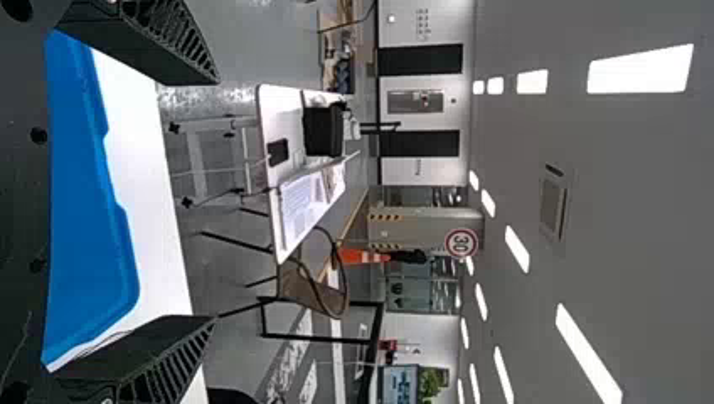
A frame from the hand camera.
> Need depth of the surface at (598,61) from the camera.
303.3 centimeters.
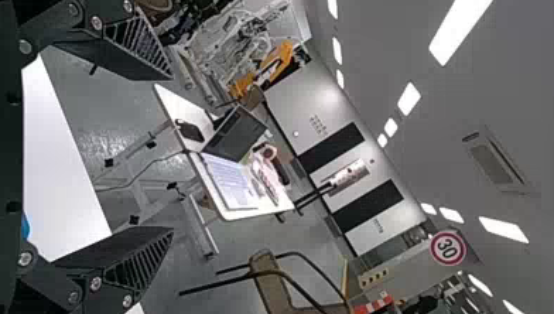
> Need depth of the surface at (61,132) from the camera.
49.7 centimeters.
